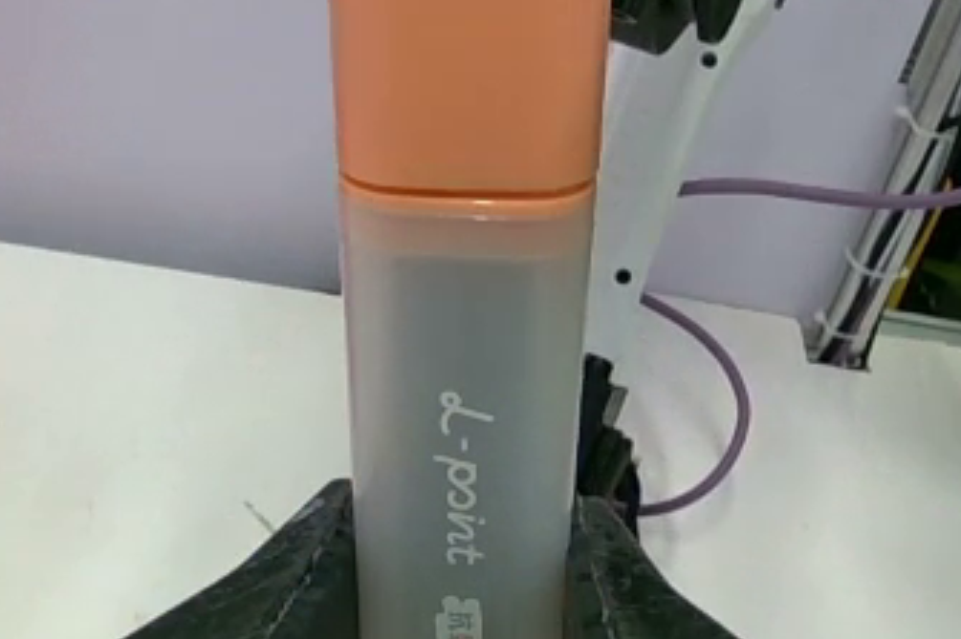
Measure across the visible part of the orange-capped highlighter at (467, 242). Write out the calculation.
Physical size: about 2.2 cm
Endpoints: (345, 242), (589, 242)
Size in pixels = 589 - 345 = 244 px
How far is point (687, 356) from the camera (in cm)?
79.7
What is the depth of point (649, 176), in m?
0.484
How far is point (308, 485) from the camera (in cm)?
63.0
